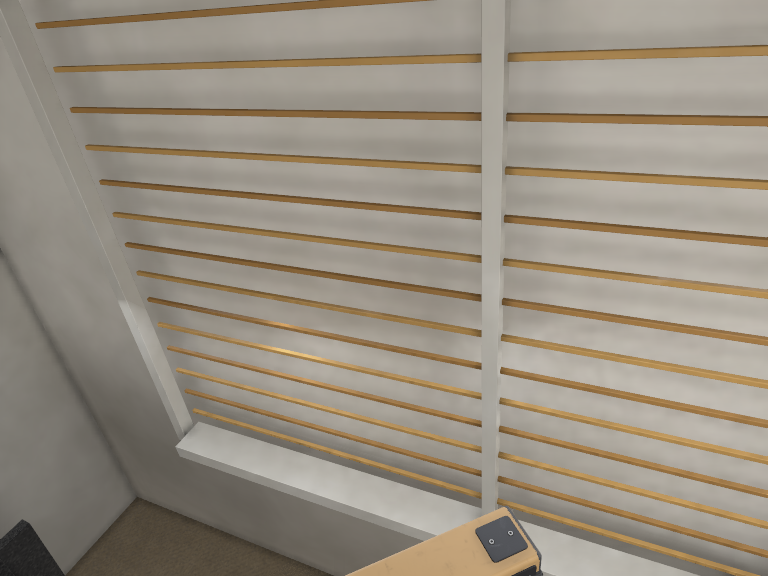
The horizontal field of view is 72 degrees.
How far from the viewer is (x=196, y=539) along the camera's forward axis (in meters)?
2.55

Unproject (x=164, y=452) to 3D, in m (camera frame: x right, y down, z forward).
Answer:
(-0.977, 0.732, 2.374)

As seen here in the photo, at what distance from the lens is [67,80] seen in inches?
55.13

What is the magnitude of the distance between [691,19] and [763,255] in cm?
42.5

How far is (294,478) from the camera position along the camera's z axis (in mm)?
1637

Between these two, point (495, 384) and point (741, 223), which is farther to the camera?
point (495, 384)

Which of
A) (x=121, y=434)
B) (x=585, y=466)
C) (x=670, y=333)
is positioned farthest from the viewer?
(x=121, y=434)

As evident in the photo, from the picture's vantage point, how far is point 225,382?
1.63 m

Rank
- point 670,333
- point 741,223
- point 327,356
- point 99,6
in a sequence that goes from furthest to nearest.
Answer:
point 327,356
point 99,6
point 670,333
point 741,223

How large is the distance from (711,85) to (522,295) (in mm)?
524

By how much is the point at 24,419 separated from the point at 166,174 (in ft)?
4.70

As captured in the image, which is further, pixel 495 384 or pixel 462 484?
pixel 462 484

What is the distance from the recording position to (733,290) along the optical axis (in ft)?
2.85

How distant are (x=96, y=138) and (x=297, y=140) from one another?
0.66 m

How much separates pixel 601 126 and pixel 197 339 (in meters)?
1.40

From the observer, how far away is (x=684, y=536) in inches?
54.01

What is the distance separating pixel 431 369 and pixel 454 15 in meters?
0.85

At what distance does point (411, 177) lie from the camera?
1140 millimetres

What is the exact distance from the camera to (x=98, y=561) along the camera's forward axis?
250.8 centimetres

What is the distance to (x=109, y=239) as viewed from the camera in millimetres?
1463

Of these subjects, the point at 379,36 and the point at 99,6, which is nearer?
the point at 379,36

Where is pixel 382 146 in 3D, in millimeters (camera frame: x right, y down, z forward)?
(-3, -300, 1129)

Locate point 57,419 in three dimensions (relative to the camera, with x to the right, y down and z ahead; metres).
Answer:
(-1.420, 0.572, 2.319)
